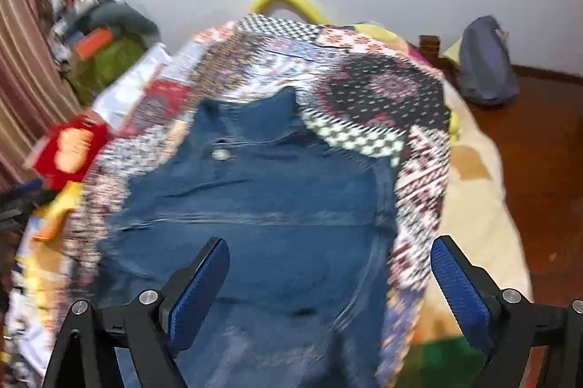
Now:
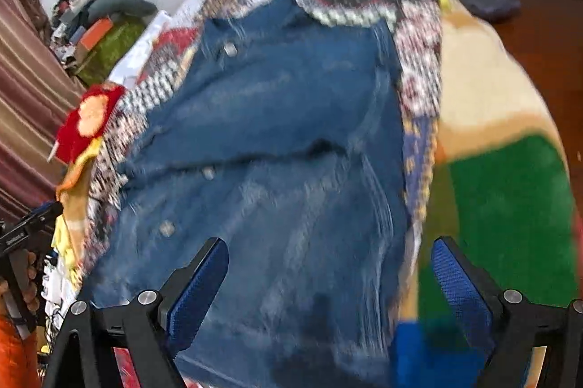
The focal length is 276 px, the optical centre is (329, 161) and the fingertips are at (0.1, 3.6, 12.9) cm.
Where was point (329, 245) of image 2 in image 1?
out of view
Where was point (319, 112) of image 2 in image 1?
[307, 274]
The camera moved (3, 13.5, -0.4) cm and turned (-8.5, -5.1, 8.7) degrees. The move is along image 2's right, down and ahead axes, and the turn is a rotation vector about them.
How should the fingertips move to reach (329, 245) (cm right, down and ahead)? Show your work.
In image 1: out of view, so can't triangulate
Estimated depth ≈ 21.0 cm
Right of the camera ≈ 0.0 cm
Down from the camera ≈ 6.6 cm
From the fingertips = (right, down, depth) - fingertips = (0.0, 6.6, 21.0) - (0.1, 3.6, 12.9) = (-0.1, 3.0, 8.1) cm
Between the fingers? no
